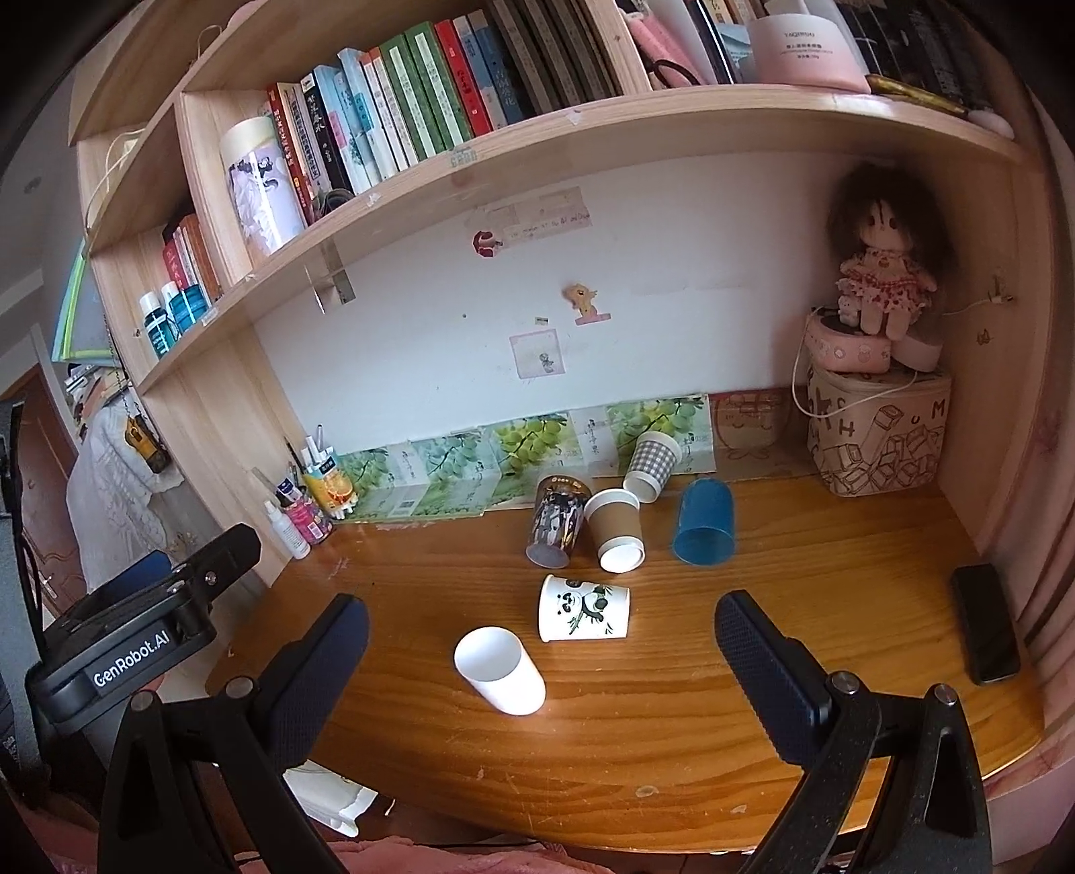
The object referred to as the panda cup is roughly 0.09 m long.
The photo places the panda cup at a depth of 0.39 m.
